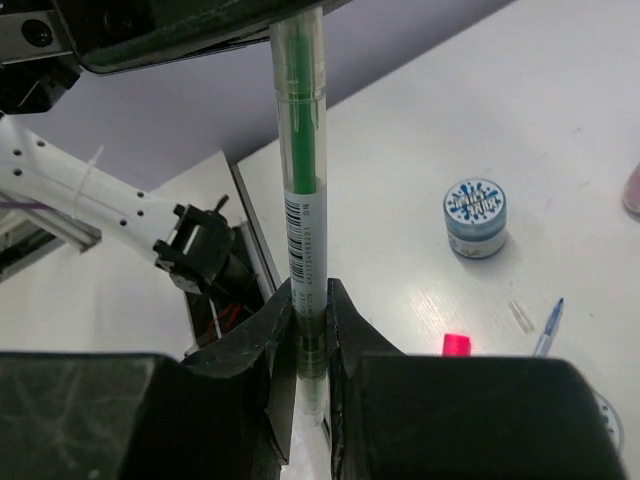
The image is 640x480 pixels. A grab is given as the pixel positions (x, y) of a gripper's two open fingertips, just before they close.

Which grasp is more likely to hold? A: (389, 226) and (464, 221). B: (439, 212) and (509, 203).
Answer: B

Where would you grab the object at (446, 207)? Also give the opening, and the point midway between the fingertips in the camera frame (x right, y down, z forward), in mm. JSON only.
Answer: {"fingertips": [[436, 222], [516, 215]], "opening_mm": 84, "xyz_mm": [163, -20, 436]}

